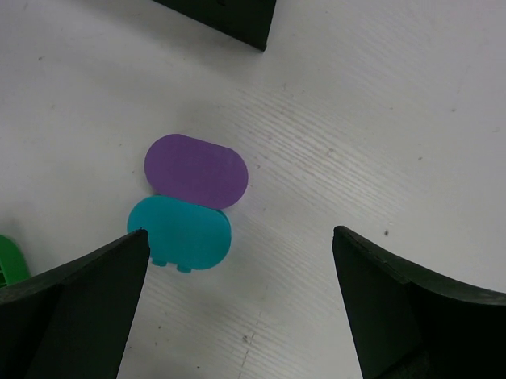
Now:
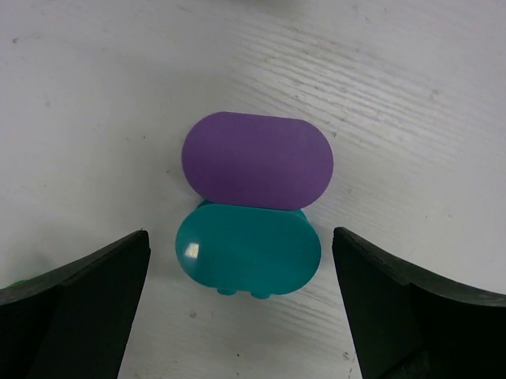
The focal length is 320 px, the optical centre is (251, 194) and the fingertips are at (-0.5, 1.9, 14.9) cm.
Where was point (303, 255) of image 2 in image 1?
[218, 242]
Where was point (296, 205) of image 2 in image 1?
[218, 205]
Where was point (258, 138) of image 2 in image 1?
[199, 155]
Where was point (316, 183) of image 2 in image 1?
[235, 192]
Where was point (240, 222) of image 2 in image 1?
[177, 211]
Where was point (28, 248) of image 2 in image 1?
[2, 211]
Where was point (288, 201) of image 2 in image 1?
[213, 202]
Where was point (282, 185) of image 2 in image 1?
[211, 190]
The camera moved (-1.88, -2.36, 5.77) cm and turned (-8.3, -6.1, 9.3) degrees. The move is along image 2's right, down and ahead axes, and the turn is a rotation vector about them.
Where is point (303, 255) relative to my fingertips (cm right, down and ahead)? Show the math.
Match in image 1: (218, 242)
Lens distortion: small
With the camera's turn undone = (218, 242) rotated by (8.3, 6.1, -9.3) degrees = (257, 197)
Disparity in y = 197 - 255 = -58 px
Pixels from centre = 197 - 194 = 3 px
Depth = (focal length * move down - pixels from centre * move ahead) / disparity = (320 * (-2.36) - 3 * 5.77) / (-58) = (-755.2 - 17.31) / (-58) = -772.51 / (-58) = 13.3 cm
Right of the camera = (x - centre x) * depth / focal length = (303 - 251) * 13.3 / 320 = 2.2 cm
Down from the camera = (y - centre y) * depth / focal length = (255 - 194) * 13.3 / 320 = 2.5 cm
Offset = (right, down, depth) - fingertips = (2.2, 2.5, 13.3) - (-0.5, 1.9, 14.9) = (2.7, 0.6, -1.6) cm
Is that point where the fingertips would close? maybe
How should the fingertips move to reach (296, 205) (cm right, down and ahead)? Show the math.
Match in image 1: (218, 205)
Lens distortion: small
With the camera's turn undone = (218, 205) rotated by (8.3, 6.1, -9.3) degrees = (250, 161)
Disparity in x = 250 - 296 = -46 px
Pixels from centre = 250 - 251 = -1 px
Depth = (focal length * move right - pixels from centre * move ahead) / disparity = (320 * (-1.88) - (-1) * 5.77) / (-46) = (-601.6 - (-5.77)) / (-46) = -595.83 / (-46) = 13.0 cm
Right of the camera = (x - centre x) * depth / focal length = (296 - 251) * 13.0 / 320 = 1.8 cm
Down from the camera = (y - centre y) * depth / focal length = (205 - 194) * 13.0 / 320 = 0.4 cm
Offset = (right, down, depth) - fingertips = (1.8, 0.4, 13.0) - (-0.5, 1.9, 14.9) = (2.3, -1.5, -1.9) cm
Is that point where the fingertips would close? no
